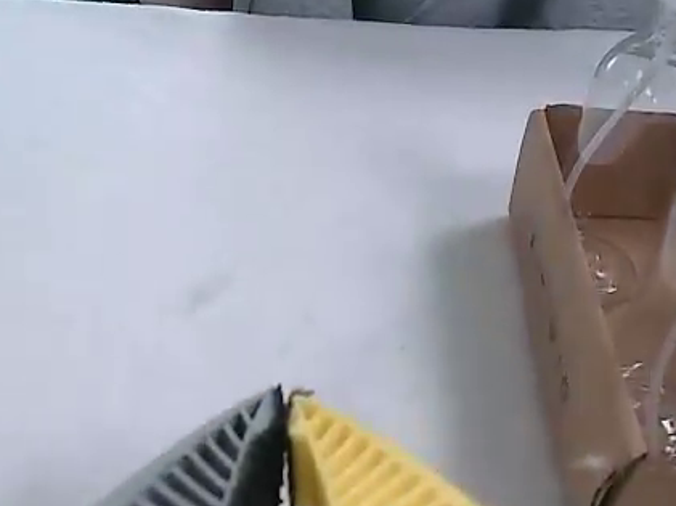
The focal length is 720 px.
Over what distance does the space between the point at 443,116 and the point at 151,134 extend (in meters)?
0.176

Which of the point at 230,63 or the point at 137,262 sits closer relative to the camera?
the point at 137,262

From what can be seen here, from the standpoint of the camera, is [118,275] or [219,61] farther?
[219,61]

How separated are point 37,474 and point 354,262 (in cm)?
16.4

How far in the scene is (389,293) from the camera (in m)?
0.338

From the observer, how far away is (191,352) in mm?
311

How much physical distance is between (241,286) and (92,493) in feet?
0.370

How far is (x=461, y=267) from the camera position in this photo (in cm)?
35.1

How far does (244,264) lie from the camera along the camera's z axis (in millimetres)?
349

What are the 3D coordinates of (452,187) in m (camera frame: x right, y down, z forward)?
(0.062, -0.036, 0.395)

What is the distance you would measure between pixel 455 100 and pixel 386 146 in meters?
0.069

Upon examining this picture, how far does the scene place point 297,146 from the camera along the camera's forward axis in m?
0.419

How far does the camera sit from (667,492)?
0.221m

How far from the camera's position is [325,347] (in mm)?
314

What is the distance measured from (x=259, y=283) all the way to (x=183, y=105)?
0.162 meters

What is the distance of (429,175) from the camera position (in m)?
0.402

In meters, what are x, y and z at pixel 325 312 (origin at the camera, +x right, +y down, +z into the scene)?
(-0.006, 0.027, 0.329)

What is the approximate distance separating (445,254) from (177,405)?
0.483 ft

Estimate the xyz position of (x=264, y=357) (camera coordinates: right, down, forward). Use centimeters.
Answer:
(-3.2, 4.5, 30.9)

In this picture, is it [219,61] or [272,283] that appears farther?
[219,61]

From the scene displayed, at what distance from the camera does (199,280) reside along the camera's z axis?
34.1 centimetres
